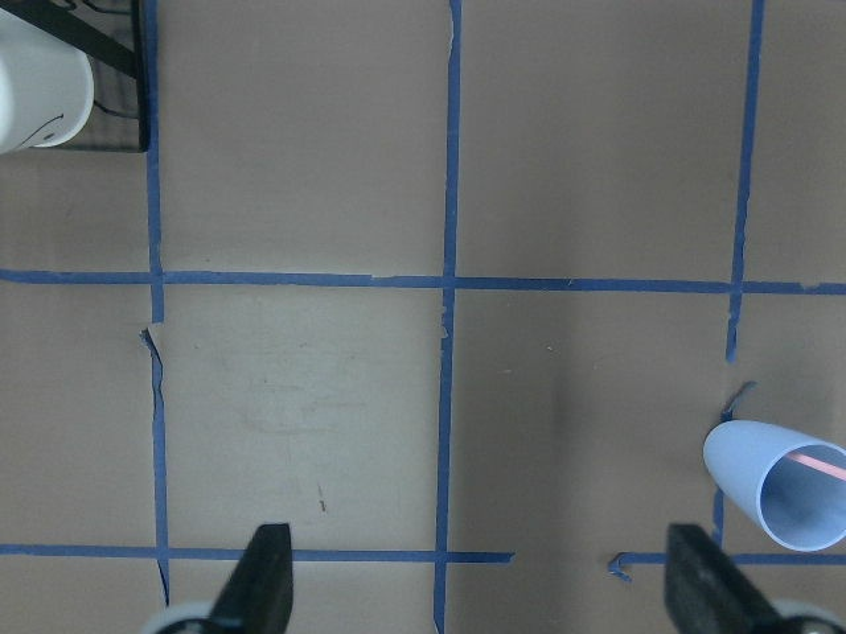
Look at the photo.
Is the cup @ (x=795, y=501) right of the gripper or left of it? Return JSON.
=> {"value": "right"}
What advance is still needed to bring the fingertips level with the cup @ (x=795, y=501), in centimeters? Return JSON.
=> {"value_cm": 30.9}
